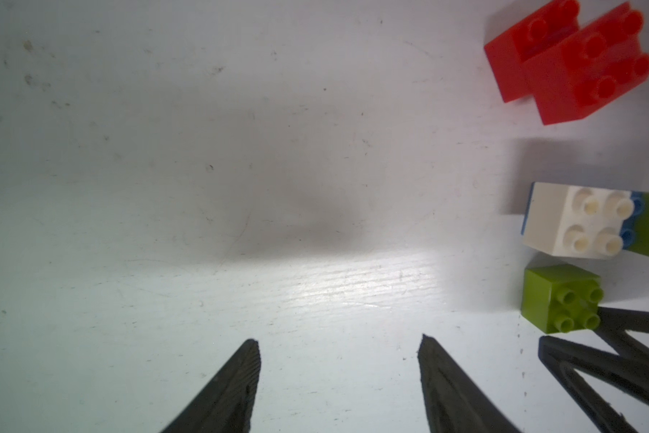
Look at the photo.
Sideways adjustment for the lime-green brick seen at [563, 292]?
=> Around 0.126 m to the right.
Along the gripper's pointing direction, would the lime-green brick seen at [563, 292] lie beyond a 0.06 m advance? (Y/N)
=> N
